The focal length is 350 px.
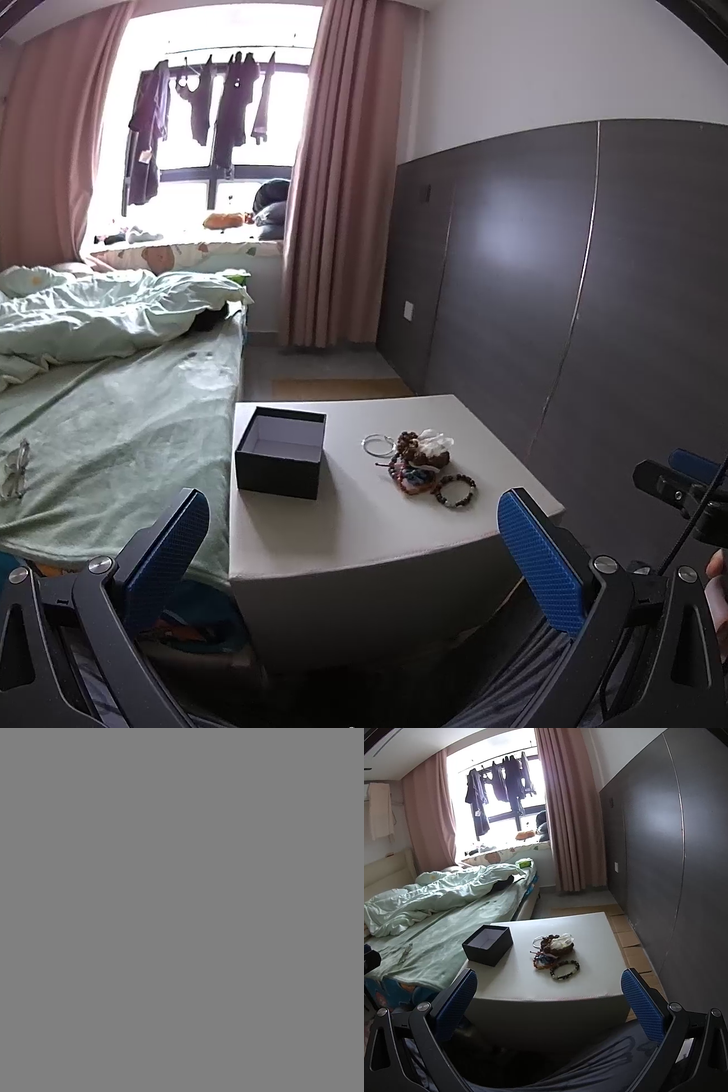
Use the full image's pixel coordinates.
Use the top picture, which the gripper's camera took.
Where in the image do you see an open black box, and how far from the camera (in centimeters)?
[280,459], 37.7 centimeters

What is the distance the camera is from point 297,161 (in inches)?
62.97

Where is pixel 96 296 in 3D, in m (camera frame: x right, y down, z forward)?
(-1.007, -0.279, 1.001)

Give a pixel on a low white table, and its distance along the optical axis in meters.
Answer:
(359,537), 0.350 meters

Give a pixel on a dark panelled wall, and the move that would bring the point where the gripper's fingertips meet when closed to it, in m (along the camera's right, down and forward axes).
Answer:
[600,291], offset (0.577, -0.230, 0.554)

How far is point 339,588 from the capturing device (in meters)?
0.314

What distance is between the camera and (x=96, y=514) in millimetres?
294

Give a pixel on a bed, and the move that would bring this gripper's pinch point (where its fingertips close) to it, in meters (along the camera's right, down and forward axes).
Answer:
[68,426], offset (-0.503, 0.051, 0.298)

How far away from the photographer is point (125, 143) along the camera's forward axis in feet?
6.095

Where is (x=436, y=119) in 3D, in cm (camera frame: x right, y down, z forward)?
(38.1, -126.6, 142.7)

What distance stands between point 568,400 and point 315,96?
1.846 metres

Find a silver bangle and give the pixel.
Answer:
[377, 444]

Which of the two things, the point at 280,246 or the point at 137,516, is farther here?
the point at 280,246

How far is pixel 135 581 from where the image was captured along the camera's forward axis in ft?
0.185

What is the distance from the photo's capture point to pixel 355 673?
46.2cm

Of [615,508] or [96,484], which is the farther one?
[615,508]

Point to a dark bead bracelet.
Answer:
(455, 492)

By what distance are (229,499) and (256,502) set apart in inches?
1.70

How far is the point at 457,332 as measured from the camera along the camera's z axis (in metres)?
1.325

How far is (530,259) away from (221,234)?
1.883 m

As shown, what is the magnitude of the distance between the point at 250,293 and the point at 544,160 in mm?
1651

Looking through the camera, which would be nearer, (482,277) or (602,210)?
(602,210)

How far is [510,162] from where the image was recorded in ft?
3.088
